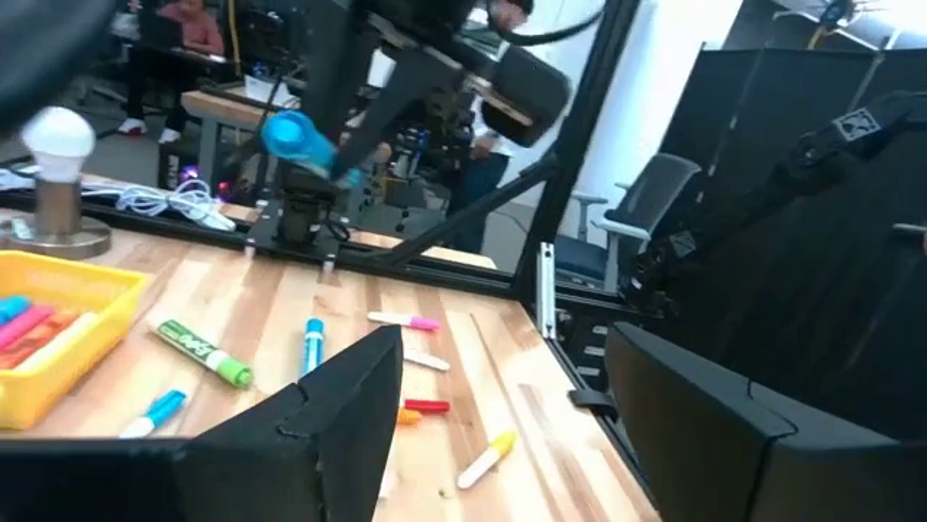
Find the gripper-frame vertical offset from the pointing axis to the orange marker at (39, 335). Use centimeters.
12.2 cm down.

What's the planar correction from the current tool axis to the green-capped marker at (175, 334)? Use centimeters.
27.7 cm to the left, 14.9 cm down.

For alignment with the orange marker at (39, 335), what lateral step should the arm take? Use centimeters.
35.0 cm to the left.

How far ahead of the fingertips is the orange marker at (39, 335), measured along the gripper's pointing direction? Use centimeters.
22.9 cm.

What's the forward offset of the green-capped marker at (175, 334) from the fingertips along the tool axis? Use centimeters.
28.1 cm.

